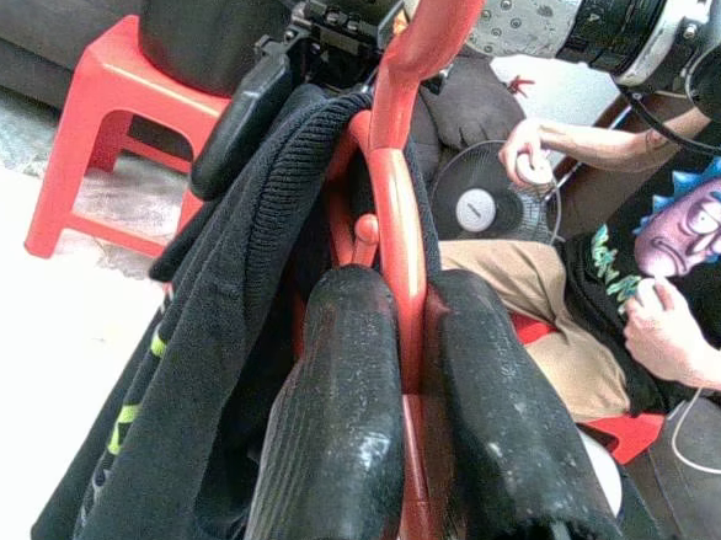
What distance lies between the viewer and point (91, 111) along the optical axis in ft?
2.621

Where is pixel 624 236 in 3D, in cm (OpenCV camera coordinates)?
(43.8, -5.5, 81.9)

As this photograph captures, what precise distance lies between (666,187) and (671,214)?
0.048m

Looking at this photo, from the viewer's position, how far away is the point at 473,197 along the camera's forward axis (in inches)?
44.59

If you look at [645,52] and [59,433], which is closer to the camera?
[645,52]

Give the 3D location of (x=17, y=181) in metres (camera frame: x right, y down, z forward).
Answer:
(-0.731, -0.189, 1.057)

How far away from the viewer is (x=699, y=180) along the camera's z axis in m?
0.727

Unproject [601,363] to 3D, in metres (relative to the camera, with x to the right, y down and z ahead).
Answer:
(0.384, 0.149, 0.793)

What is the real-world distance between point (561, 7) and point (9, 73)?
115.3 cm

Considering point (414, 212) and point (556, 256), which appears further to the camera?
point (556, 256)

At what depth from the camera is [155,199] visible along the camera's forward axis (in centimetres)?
123.8

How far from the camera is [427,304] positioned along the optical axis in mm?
86

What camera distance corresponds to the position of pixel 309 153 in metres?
0.118

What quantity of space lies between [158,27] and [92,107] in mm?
166

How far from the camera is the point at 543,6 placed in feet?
0.843

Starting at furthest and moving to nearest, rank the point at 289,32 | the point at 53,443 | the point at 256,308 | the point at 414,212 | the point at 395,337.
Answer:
1. the point at 53,443
2. the point at 289,32
3. the point at 256,308
4. the point at 414,212
5. the point at 395,337

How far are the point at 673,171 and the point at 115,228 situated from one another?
0.971 metres

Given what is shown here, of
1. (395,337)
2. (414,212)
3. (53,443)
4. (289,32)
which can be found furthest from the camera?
(53,443)

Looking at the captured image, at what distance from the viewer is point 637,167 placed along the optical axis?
790 millimetres

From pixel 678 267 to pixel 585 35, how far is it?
2.019 ft

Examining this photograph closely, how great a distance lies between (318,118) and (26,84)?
1202mm

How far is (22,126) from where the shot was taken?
3.715 feet

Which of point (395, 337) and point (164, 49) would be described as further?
point (164, 49)
